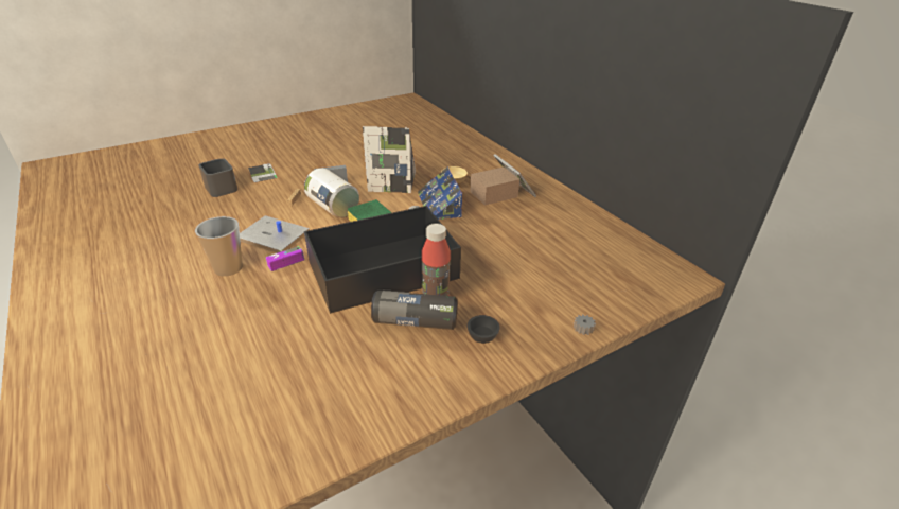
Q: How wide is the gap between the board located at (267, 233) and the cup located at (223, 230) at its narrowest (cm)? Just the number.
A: 5.0
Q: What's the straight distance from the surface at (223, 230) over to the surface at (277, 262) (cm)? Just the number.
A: 11.3
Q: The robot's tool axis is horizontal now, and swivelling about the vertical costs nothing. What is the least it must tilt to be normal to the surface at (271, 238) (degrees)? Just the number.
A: 88
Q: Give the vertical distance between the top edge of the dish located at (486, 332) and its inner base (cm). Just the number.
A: 1.7
